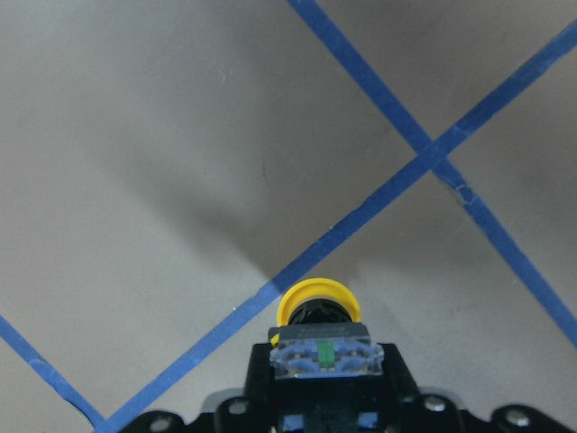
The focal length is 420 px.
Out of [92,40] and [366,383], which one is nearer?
[366,383]

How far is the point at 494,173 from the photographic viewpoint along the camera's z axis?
0.216 m

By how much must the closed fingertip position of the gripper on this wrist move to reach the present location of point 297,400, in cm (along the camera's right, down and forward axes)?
(-1.1, -0.2, -3.2)

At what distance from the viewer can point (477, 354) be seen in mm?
233

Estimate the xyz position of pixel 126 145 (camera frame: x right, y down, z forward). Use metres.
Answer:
(-0.086, -0.038, 0.218)

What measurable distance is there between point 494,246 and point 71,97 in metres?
0.234

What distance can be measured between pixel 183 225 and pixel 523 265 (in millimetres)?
184

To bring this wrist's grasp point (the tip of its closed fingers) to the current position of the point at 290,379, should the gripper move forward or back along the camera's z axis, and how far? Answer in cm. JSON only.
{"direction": "back", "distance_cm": 3.2}

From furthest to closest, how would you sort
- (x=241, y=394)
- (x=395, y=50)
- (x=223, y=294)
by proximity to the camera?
(x=223, y=294), (x=395, y=50), (x=241, y=394)

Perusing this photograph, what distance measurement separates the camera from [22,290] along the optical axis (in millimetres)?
233

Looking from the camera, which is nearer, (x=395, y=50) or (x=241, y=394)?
(x=241, y=394)

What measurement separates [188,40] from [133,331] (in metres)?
0.160

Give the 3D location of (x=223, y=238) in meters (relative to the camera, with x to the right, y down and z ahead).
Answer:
(-0.037, 0.011, 0.226)

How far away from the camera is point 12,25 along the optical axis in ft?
0.686

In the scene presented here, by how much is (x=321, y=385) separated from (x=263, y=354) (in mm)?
29

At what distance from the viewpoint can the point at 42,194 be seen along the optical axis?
224 millimetres

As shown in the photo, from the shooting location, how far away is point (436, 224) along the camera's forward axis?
22.1cm

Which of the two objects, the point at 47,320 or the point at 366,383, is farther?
the point at 47,320

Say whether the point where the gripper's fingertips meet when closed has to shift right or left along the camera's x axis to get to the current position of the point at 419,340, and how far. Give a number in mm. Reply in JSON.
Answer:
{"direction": "right", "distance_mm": 59}

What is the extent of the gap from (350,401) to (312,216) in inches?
4.39

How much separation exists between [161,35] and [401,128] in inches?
5.09

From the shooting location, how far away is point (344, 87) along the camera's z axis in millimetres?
211

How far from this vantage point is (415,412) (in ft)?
0.359

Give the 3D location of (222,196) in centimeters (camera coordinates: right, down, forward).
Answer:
(-3.6, -1.2, 22.2)

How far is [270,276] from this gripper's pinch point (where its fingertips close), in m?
0.077

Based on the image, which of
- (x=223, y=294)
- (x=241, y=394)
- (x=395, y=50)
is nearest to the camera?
(x=241, y=394)

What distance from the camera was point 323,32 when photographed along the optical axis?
0.678ft
